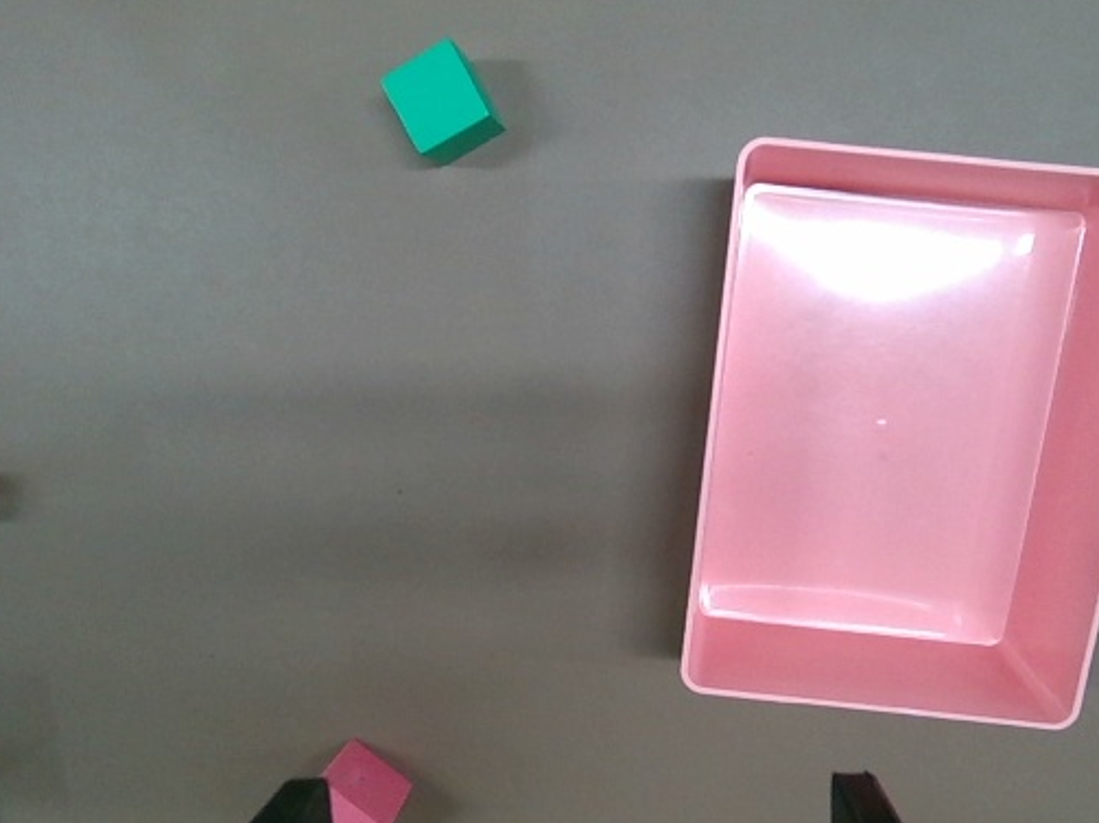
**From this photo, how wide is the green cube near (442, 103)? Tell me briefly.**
Probably around 5.1 centimeters.

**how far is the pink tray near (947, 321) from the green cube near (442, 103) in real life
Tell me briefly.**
The distance is about 34.5 centimeters.

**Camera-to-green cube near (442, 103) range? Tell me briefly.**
Estimated at 49.6 centimeters.

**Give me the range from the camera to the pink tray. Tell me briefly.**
Somewhere near 55.5 centimeters.

